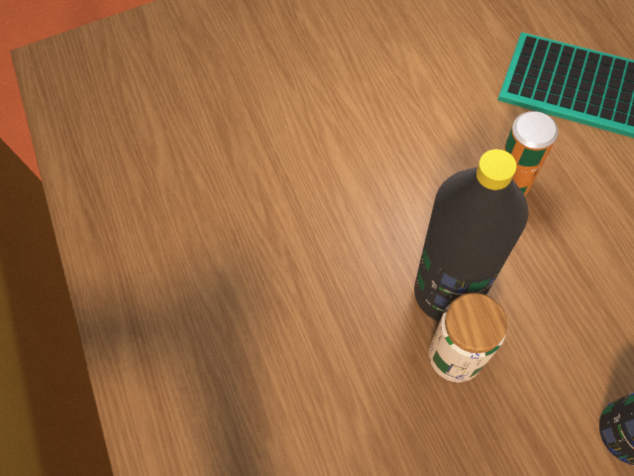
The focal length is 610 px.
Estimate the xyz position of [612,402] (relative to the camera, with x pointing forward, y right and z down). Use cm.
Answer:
(70.9, 34.5, 19.1)

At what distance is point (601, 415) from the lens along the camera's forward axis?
706mm

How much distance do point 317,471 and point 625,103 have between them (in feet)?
2.165

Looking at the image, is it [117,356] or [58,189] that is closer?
[117,356]

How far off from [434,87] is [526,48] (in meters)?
0.152

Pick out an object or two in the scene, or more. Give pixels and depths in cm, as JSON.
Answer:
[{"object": "can", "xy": [530, 146], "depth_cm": 71.9}, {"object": "jar", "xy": [468, 336], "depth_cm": 60.9}, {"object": "bottle", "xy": [470, 232], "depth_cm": 55.1}]

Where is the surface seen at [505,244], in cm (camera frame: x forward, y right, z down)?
(55.8, 17.3, 0.6)

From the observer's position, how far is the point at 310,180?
2.852 feet

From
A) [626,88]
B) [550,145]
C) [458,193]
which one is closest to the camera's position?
[458,193]

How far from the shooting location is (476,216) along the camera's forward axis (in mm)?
539

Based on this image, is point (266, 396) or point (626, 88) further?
point (626, 88)

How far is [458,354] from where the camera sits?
629mm

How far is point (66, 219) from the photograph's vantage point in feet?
2.849

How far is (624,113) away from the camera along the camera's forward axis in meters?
0.863

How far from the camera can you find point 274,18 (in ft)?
3.287

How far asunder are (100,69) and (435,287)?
653 millimetres

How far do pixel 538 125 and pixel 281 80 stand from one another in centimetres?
40.4

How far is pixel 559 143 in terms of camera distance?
869 millimetres
